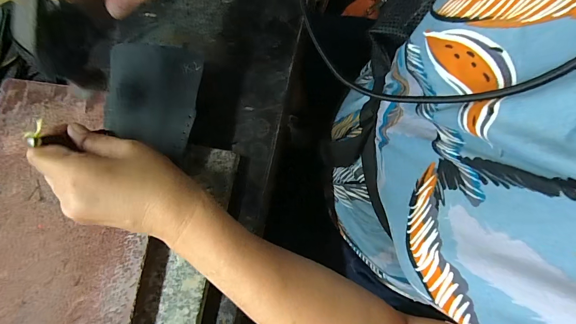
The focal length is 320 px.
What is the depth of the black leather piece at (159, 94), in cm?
29.9
